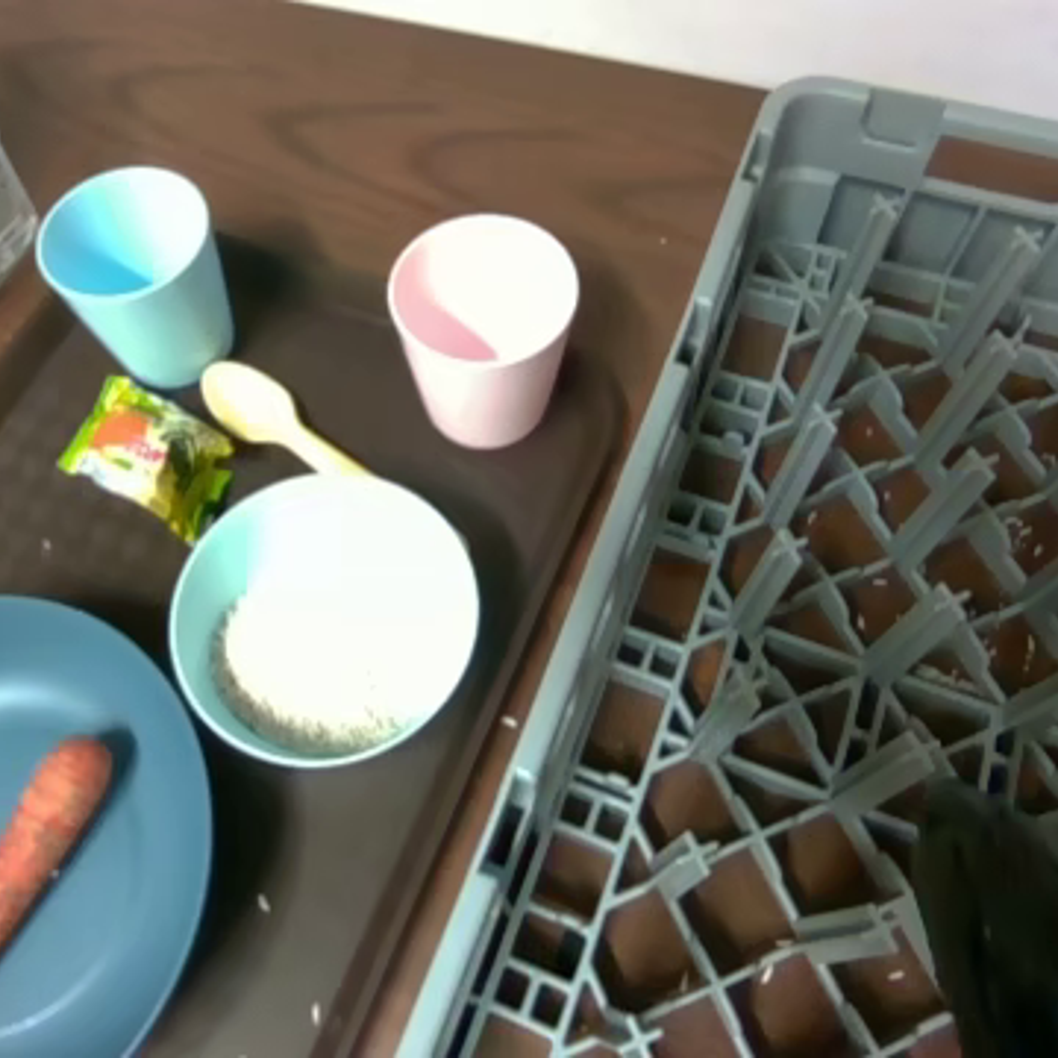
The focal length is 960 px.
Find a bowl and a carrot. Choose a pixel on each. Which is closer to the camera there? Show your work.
Bowl: at (333, 568), depth ≈ 41.1 cm
Carrot: at (66, 789), depth ≈ 36.6 cm
Depths: 36.6 < 41.1
Answer: carrot
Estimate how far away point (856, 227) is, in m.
0.447
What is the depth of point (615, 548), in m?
0.316
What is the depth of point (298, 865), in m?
0.371
